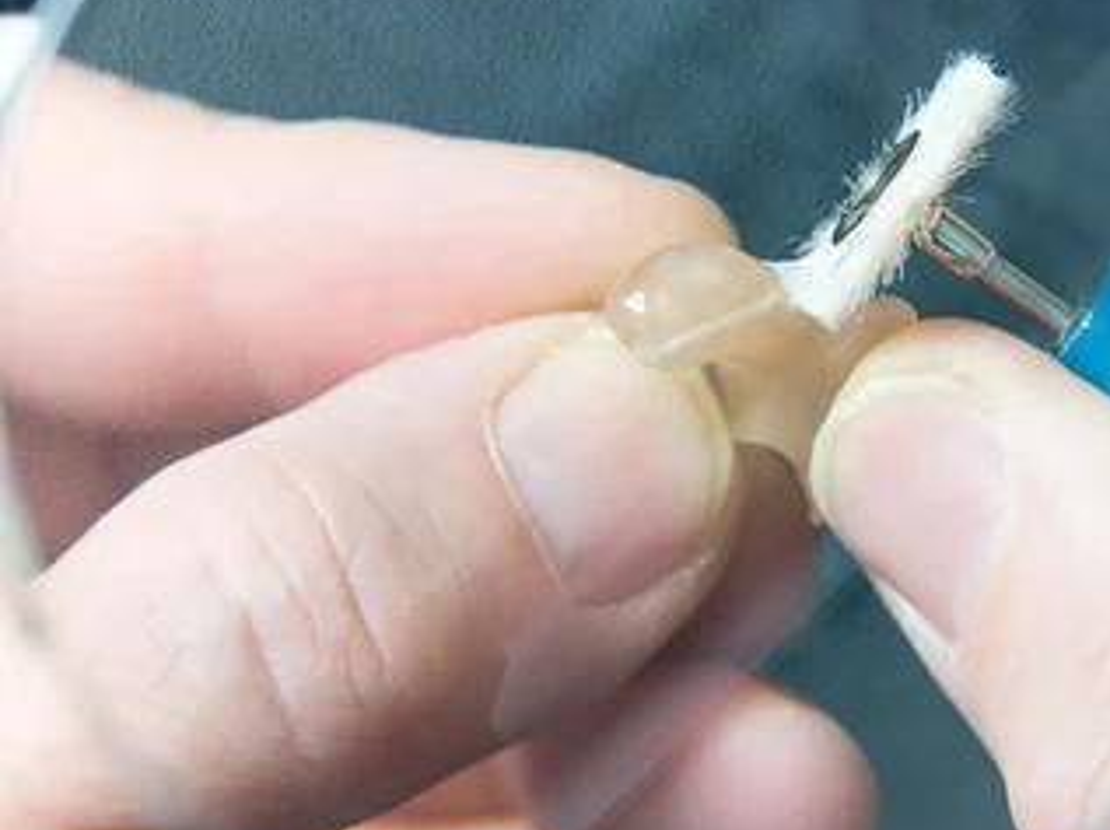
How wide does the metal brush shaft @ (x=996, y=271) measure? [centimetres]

0.2 cm

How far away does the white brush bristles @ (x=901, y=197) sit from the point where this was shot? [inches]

Roughly 7.9 in from the viewpoint.

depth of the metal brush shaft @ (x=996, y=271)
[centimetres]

Roughly 20.5 cm from the viewpoint.

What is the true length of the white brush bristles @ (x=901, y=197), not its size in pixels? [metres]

Somewhere around 0.019 m.

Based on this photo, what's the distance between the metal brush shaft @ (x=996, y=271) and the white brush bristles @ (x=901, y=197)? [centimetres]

About 0.8 cm.

